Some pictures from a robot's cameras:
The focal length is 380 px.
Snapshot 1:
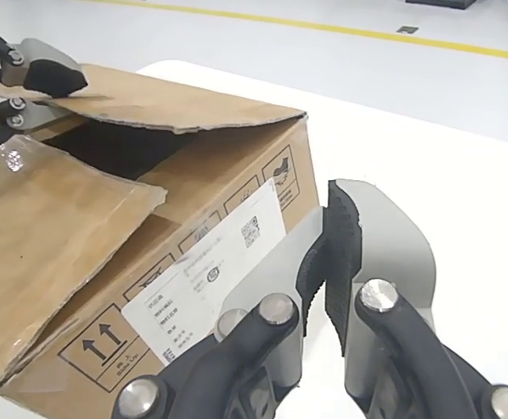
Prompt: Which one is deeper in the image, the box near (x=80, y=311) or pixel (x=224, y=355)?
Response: box near (x=80, y=311)

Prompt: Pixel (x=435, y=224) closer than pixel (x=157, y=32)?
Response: Yes.

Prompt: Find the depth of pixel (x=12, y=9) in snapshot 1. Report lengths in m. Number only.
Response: 4.526

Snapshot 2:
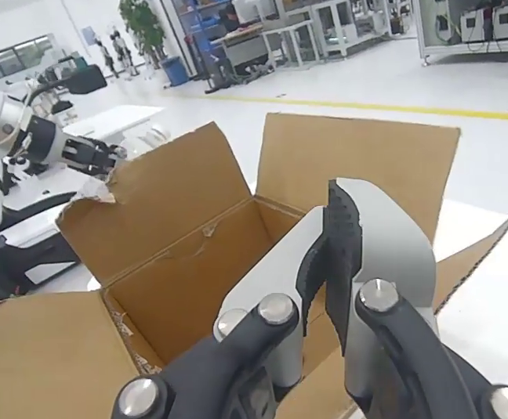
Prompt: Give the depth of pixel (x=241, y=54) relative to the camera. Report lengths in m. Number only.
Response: 5.774

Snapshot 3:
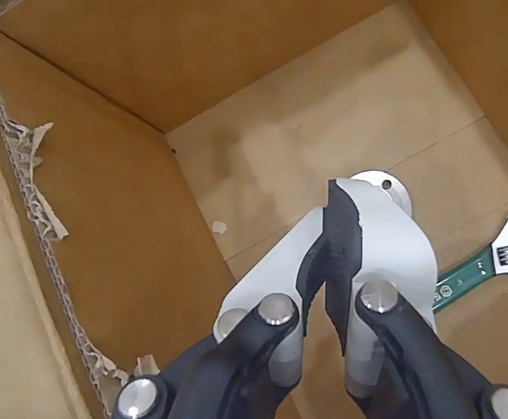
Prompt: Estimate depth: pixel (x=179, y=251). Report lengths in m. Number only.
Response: 0.239

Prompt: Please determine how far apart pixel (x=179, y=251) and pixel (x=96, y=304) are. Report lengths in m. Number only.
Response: 0.083

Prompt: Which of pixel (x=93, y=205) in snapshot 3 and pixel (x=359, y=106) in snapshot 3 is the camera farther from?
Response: pixel (x=359, y=106) in snapshot 3

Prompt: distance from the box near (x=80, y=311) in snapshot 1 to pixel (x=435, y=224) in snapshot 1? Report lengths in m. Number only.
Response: 0.329

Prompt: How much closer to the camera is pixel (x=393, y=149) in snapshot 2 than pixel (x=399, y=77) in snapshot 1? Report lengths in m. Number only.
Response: 1.521

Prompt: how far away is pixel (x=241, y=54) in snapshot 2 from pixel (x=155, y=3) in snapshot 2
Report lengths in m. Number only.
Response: 1.688

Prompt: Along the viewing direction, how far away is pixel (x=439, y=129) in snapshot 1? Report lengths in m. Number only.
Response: 0.495

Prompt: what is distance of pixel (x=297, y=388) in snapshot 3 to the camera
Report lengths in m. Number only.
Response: 0.259

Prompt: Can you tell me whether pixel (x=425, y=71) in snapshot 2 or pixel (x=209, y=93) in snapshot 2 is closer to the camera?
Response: pixel (x=425, y=71) in snapshot 2

